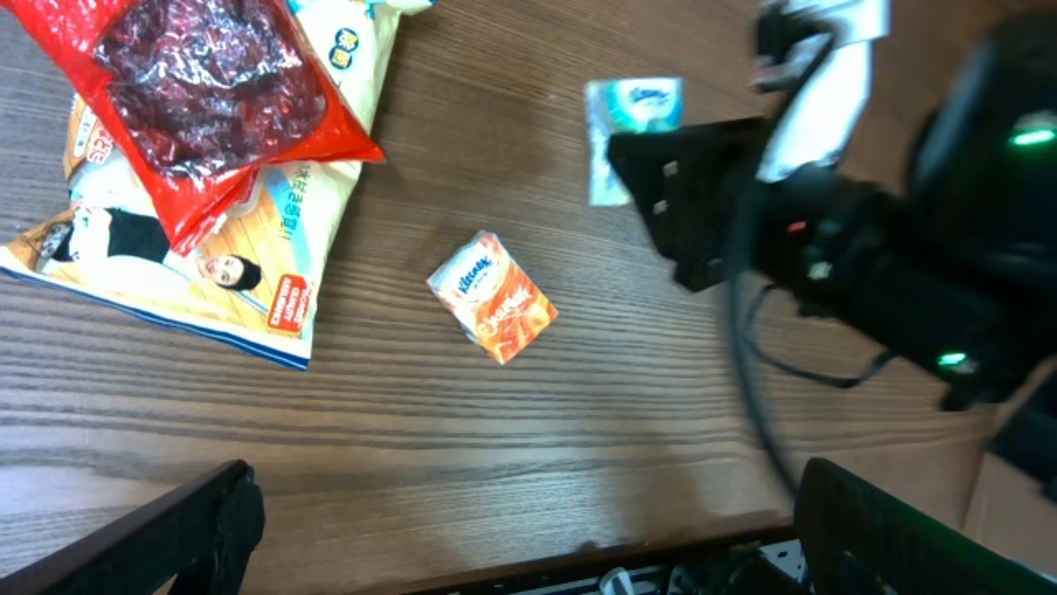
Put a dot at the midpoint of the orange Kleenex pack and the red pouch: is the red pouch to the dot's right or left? Left.
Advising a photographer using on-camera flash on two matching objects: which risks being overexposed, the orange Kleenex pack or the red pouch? The red pouch.
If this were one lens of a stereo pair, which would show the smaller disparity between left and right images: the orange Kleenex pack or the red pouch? The orange Kleenex pack.
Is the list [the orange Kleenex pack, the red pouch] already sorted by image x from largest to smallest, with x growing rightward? Yes.
